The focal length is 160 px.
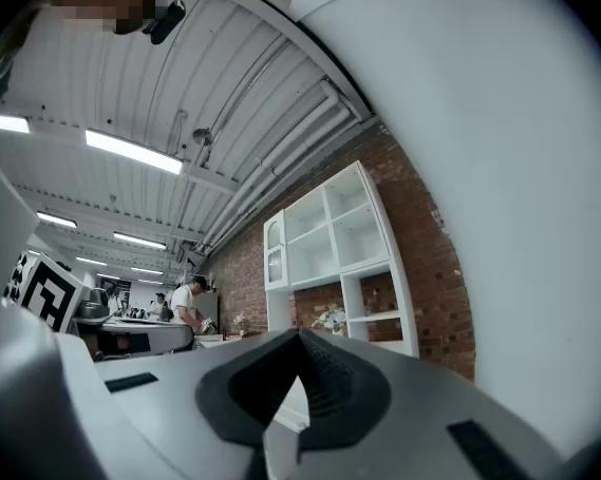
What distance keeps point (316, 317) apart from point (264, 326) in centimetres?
75.8

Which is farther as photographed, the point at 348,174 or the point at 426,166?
the point at 348,174

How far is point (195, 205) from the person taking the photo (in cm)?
253.3

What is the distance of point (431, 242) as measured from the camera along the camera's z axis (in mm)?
773

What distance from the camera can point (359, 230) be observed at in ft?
3.465

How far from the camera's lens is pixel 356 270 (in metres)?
0.770

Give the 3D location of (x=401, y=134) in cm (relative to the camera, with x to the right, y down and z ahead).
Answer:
(62.6, -66.5, 80.6)

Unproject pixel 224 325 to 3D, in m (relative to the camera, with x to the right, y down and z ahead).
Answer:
(-1.319, 1.466, 2.366)

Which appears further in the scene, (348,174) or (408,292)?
(348,174)

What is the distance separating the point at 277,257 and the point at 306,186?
2.922ft

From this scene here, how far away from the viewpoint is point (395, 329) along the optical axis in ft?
2.552

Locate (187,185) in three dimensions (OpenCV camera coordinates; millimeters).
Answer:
(-1731, -874, 2103)

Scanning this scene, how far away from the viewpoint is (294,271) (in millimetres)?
1147

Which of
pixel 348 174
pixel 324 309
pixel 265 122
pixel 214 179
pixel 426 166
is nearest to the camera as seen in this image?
pixel 426 166

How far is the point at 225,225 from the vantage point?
8.239ft

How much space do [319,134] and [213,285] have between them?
3.342m

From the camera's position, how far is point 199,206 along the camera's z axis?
2.562 meters

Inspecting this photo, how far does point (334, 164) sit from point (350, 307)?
130.8 cm

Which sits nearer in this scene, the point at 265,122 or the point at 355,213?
the point at 355,213

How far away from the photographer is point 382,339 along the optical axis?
810 millimetres

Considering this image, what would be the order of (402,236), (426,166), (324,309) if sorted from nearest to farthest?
(426,166)
(402,236)
(324,309)

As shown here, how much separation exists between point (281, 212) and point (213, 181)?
4.144 ft

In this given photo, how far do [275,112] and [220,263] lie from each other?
2.826 meters
